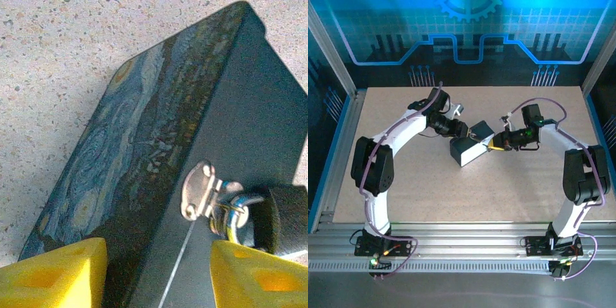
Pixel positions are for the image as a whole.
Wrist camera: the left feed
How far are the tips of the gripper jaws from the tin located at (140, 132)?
Around 5.7cm to the tin located at (140, 132).

